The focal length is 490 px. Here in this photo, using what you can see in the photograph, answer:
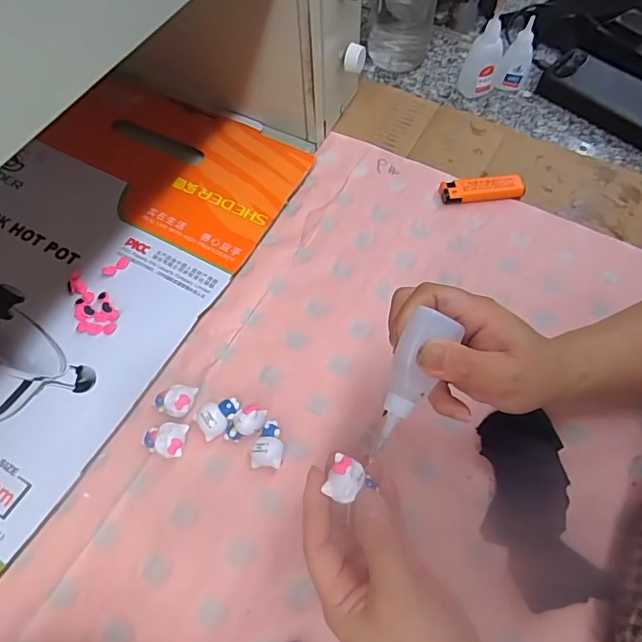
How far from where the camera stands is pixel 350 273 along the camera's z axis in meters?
0.456

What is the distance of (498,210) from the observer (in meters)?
0.478

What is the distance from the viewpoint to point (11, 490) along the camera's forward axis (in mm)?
352

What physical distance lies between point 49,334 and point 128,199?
0.506ft

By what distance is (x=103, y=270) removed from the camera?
437 mm

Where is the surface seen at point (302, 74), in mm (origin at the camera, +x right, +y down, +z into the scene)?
(-17, -226, 451)

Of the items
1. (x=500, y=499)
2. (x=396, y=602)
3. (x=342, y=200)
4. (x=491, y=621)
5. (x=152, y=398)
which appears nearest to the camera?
(x=396, y=602)

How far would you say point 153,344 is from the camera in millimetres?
403

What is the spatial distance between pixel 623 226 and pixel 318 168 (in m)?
0.303

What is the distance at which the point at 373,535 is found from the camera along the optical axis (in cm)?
27.0

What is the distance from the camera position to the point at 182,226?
46.5cm

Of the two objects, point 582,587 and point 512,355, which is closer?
point 512,355

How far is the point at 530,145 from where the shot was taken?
1.712ft

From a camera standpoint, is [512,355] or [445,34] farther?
[445,34]

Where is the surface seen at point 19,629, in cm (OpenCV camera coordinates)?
(-19.7, 20.2, 32.2)

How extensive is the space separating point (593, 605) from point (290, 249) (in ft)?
1.177

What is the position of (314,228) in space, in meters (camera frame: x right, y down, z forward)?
(-0.006, -0.090, 0.476)

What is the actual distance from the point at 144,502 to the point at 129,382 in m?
0.091

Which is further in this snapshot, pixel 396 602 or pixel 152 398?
pixel 152 398

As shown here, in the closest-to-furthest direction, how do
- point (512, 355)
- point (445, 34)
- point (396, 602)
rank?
point (396, 602) → point (512, 355) → point (445, 34)

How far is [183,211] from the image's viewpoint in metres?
0.473

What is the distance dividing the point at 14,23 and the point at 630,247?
0.488m

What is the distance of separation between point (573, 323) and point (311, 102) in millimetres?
316
